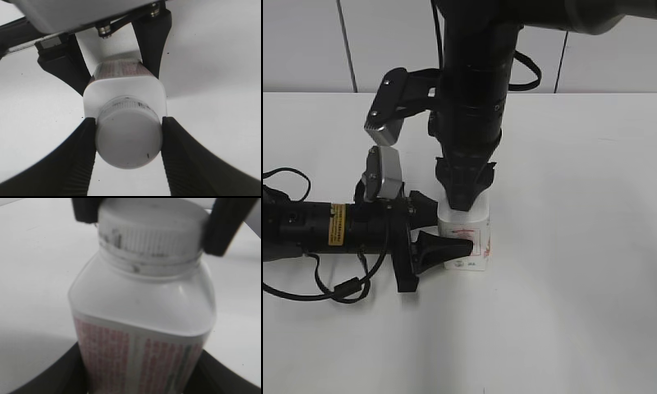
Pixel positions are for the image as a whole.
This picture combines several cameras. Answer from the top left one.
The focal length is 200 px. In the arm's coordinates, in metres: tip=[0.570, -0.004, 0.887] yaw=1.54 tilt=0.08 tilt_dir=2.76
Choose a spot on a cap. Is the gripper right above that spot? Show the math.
Cap: at (128, 140)
Spot straight below the gripper: (129, 132)
Error right in the picture ≈ -0.001 m
Error up in the picture ≈ 0.002 m
Picture right, in the arm's axes = (cos(yaw), sin(yaw)) = (cos(1.54), sin(1.54)) = (0.031, 1.000)
Picture up, in the arm's axes = (-sin(yaw), cos(yaw)) = (-1.000, 0.031)
Move = error right · picture right + error up · picture up = -0.001 · (0.031, 1.000) + 0.002 · (-1.000, 0.031) = (-0.002, -0.001) m
New position = tip + move = (0.570, -0.004) + (-0.002, -0.001) = (0.568, -0.005) m
Length of the move = √((-0.002)² + (-0.001)²) = 0.002 m
Lined up (within 0.02 m)? 0.002 < 0.02, so yes
